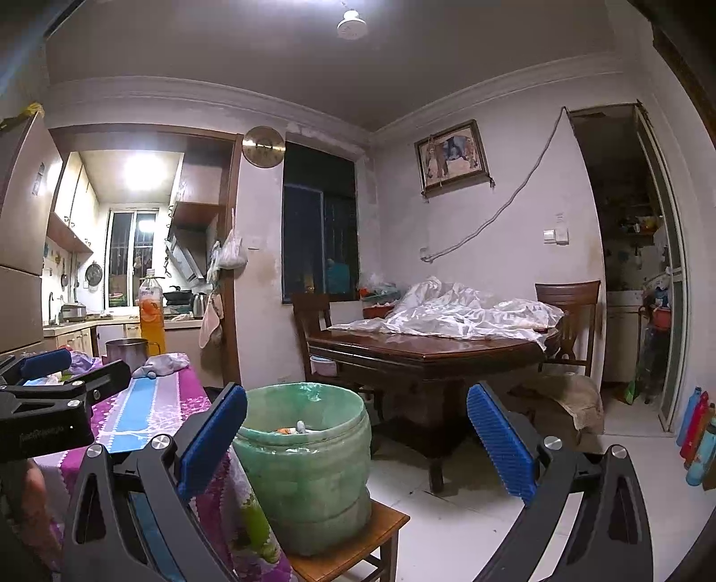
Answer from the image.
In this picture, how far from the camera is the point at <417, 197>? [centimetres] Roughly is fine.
Close to 217cm.
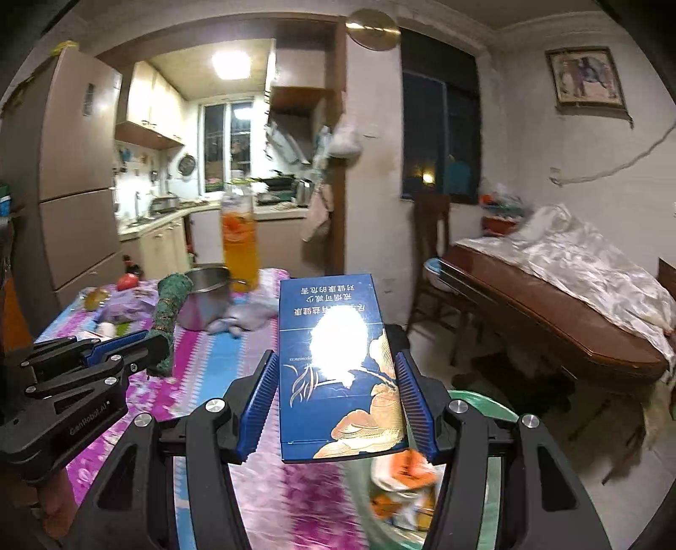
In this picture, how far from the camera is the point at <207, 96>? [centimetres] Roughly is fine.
Close to 242cm.
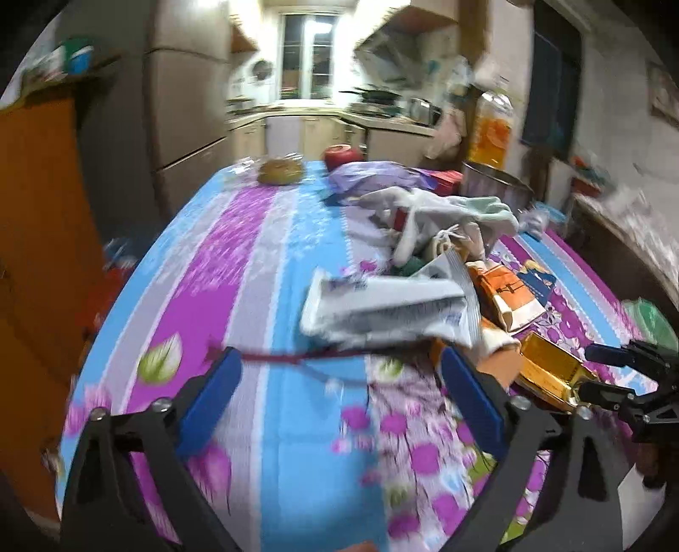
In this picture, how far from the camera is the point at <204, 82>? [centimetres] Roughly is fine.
Close to 59cm.
